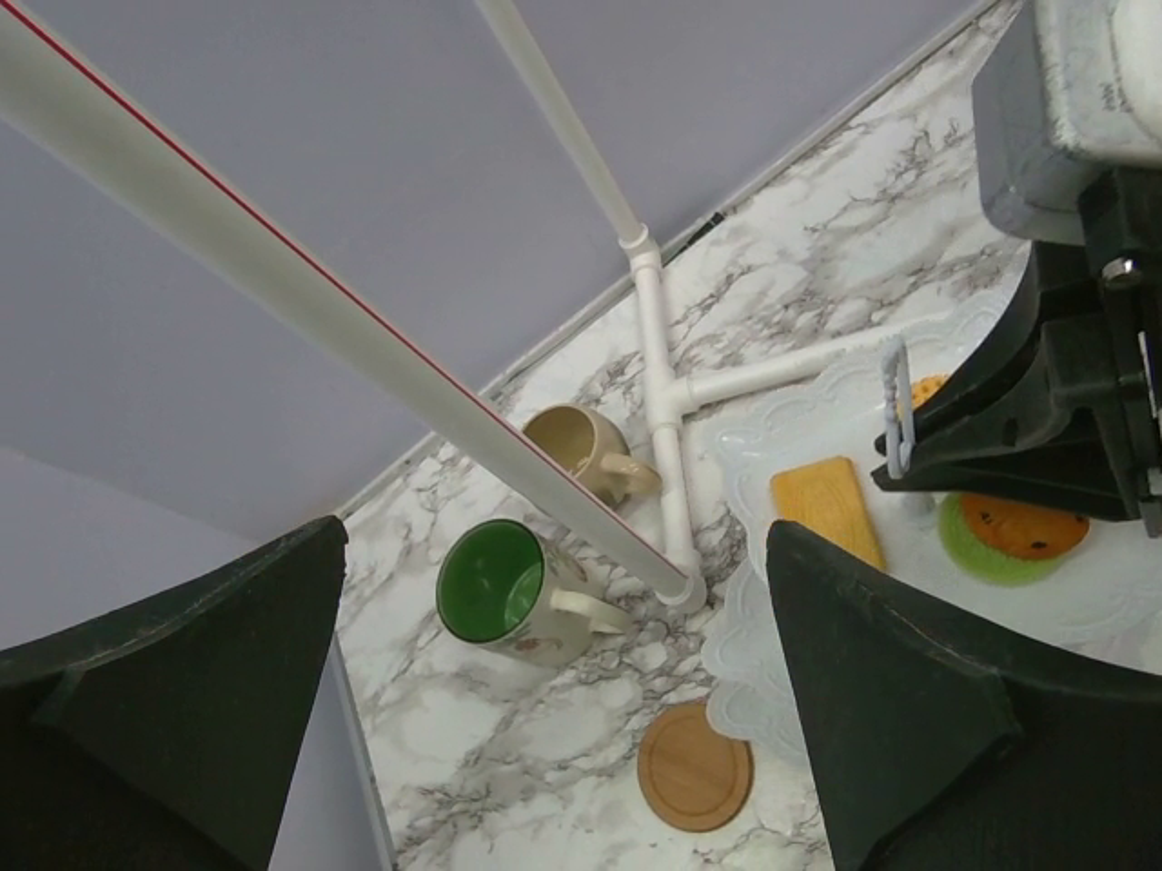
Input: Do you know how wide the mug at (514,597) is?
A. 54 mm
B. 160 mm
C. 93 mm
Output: C
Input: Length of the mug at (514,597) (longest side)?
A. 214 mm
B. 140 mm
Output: B
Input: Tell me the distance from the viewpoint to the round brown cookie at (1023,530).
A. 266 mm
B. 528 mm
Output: A
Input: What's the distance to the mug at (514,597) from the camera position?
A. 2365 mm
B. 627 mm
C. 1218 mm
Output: B
